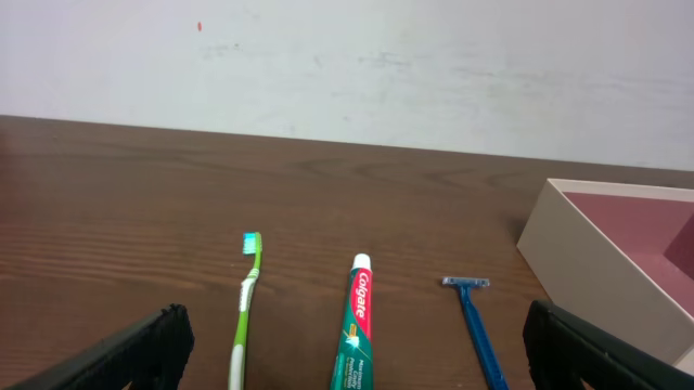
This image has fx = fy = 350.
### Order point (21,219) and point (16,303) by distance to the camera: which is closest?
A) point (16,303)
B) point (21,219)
A

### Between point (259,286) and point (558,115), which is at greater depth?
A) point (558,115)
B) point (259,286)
A

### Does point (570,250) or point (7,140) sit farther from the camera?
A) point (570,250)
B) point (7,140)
B

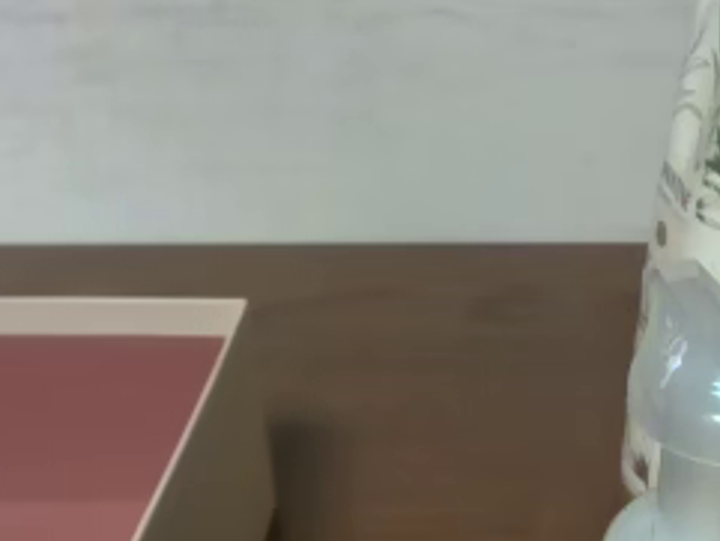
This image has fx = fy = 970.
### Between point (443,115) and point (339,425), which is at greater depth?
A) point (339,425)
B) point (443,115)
B

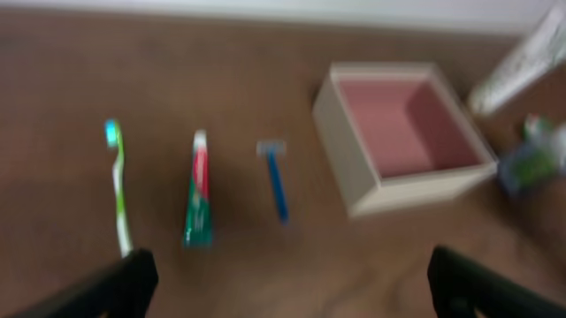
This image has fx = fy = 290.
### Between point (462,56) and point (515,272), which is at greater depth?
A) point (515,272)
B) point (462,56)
B

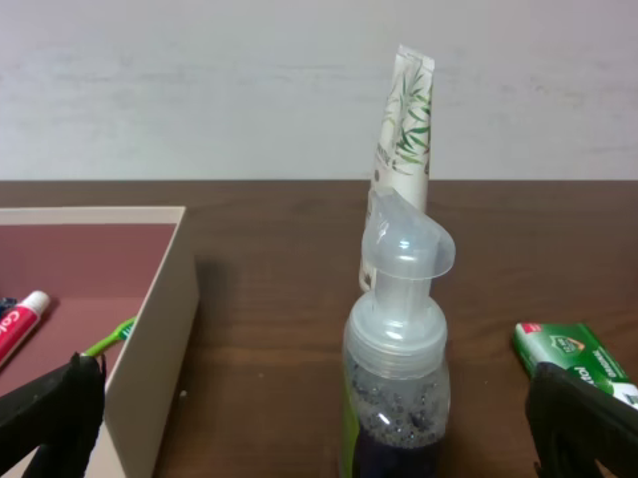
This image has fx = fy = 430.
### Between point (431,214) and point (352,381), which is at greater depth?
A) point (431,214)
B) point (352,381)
A

